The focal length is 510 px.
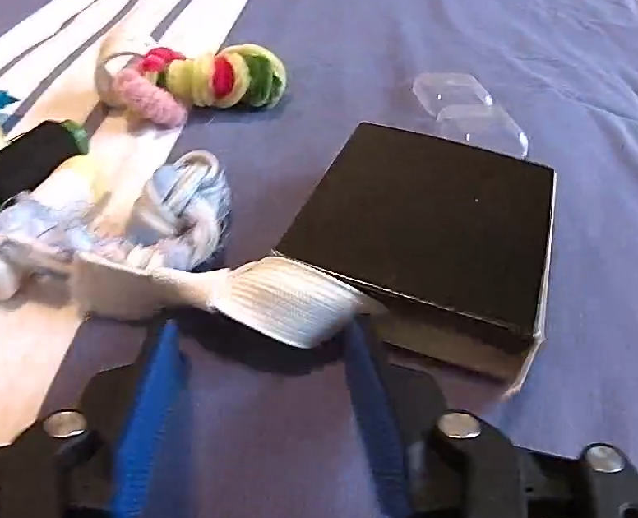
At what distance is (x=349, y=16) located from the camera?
316 mm

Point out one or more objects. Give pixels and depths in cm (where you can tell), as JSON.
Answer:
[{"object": "black box", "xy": [430, 224], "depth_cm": 13.7}, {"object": "blue rope toy", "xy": [167, 208]}, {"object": "white sock", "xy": [251, 292], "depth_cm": 12.5}]

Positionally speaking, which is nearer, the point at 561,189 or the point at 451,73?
the point at 561,189

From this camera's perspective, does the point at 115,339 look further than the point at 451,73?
No

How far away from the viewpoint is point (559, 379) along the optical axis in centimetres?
12.7

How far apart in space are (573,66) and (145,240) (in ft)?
0.95

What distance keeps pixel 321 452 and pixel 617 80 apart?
0.31 meters

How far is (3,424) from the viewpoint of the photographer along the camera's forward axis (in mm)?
111

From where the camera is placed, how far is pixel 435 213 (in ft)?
0.46

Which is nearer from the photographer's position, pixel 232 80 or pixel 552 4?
pixel 232 80

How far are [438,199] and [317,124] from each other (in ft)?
0.30

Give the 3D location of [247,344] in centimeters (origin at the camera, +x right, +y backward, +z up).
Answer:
(-1.9, -13.5, -2.3)

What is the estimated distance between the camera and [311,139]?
0.21 metres

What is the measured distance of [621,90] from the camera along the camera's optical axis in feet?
0.91

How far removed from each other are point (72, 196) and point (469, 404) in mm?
143

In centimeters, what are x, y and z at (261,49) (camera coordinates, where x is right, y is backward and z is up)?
(-2.5, -21.7, 9.6)

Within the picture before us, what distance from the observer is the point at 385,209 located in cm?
14.2

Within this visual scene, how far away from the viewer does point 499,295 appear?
0.12 m
